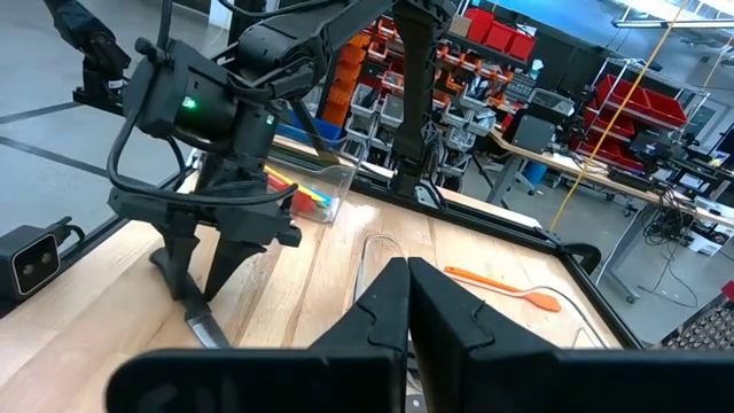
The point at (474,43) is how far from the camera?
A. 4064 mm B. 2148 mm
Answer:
B.
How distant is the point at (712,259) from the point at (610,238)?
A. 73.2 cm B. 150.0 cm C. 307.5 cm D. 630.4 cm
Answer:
B.
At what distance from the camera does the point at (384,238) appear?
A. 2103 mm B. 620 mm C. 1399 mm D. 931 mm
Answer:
B.
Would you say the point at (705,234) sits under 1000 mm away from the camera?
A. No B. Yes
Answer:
A.
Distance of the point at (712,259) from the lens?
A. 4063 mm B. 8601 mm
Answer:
A.
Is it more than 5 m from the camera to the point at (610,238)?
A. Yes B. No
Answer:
B.
